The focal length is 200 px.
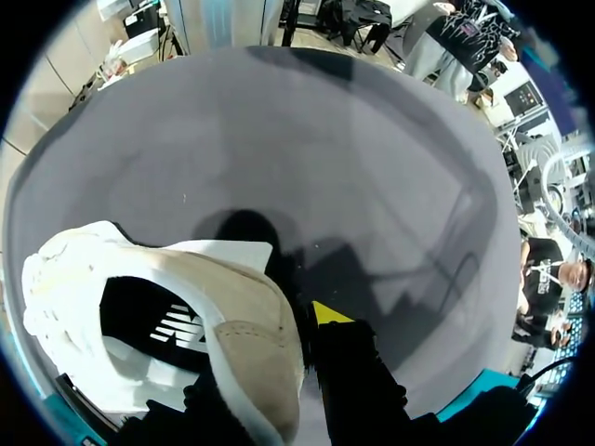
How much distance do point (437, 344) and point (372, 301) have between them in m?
0.144

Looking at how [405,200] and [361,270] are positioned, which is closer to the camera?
[361,270]

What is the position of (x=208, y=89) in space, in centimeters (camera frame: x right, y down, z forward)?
(-9.7, -15.3, 16.3)

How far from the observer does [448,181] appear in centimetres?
20.8

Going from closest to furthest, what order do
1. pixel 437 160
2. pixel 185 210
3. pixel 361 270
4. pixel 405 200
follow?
pixel 185 210, pixel 361 270, pixel 405 200, pixel 437 160

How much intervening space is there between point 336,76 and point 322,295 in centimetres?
25.8

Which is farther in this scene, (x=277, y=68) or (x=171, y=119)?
(x=277, y=68)

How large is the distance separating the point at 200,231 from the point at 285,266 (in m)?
0.075

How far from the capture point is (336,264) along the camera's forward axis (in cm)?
16.3

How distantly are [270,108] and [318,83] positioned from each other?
0.250ft

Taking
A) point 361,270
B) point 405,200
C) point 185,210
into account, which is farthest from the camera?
point 405,200

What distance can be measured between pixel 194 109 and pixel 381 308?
0.276 meters

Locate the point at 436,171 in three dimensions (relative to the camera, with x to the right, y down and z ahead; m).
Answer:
(0.186, -0.074, 0.205)

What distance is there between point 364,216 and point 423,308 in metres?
0.129

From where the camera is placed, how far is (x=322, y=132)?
0.584ft

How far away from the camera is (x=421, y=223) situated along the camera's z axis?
18.7cm

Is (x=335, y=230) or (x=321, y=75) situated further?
(x=321, y=75)

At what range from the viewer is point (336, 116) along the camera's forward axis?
18.4 cm

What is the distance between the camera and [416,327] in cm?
17.0

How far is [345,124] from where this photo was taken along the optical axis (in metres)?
0.185

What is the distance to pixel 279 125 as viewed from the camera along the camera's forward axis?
0.560ft

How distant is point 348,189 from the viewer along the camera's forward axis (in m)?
0.174

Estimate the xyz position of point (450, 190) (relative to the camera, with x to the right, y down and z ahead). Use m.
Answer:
(0.214, -0.052, 0.207)
